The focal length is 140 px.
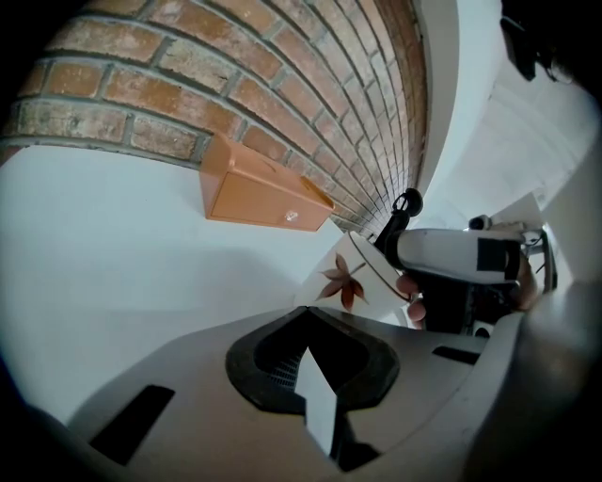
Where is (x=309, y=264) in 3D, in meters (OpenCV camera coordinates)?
(0.010, 0.040, 0.226)

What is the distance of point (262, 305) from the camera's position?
124mm

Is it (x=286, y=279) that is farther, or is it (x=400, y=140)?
(x=400, y=140)

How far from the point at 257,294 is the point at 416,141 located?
3.238 feet

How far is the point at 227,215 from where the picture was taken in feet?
0.54

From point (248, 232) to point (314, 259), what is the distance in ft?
0.39

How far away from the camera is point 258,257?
0.17 meters

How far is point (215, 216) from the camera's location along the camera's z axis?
0.16m

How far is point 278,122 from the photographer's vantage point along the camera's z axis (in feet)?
0.76

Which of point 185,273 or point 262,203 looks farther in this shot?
point 262,203

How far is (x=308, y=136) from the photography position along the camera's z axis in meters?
0.29

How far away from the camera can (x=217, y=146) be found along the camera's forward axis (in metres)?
0.16

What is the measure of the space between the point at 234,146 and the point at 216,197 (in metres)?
0.12

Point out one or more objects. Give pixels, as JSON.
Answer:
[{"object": "cup", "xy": [362, 273]}]

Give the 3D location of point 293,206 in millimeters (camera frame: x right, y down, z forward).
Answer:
(-16, -53, 227)

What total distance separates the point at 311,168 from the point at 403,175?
2.763 feet

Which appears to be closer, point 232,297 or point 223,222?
point 232,297

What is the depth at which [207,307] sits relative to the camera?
0.09 m
